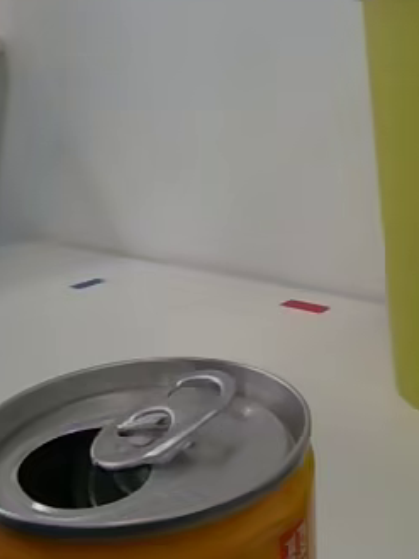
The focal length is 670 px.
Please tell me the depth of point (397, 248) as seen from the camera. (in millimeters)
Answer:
Around 367 mm.
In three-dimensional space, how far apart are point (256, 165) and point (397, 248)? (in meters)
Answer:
Around 0.293 m.
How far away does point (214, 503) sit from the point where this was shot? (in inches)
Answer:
Around 3.1 in.
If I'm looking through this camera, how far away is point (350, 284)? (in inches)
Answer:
Around 23.5 in.
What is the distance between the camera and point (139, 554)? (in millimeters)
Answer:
Around 75 mm.
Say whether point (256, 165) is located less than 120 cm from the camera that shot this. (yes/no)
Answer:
Yes.
